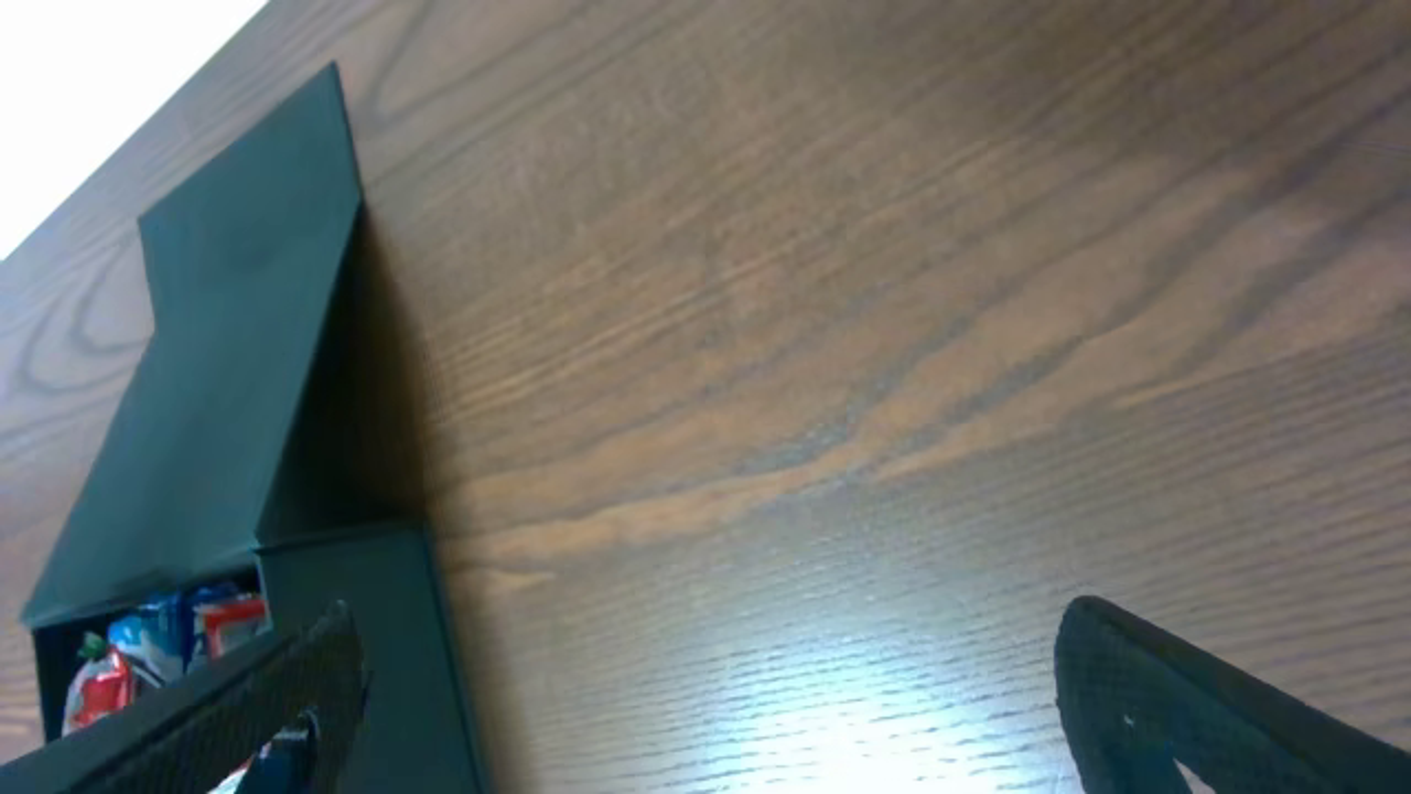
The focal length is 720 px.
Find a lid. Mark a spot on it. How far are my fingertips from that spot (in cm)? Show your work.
Where the fingertips would meet: at (697, 656), depth ≈ 9.5 cm
Lid: at (248, 230), depth ≈ 40.3 cm
Forward = object depth − fingertip depth = 40.3 − 9.5 = 30.8 cm
Right of the fingertips ≈ -25.6 cm
Down from the fingertips ≈ -12.7 cm
Straight-line distance = √(forward² + right² + down²) = √(30.8² + (-25.6)² + (-12.7)²) = 42.0 cm
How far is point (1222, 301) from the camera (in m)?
0.20
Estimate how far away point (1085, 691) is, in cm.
8.3
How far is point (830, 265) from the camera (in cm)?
24.7
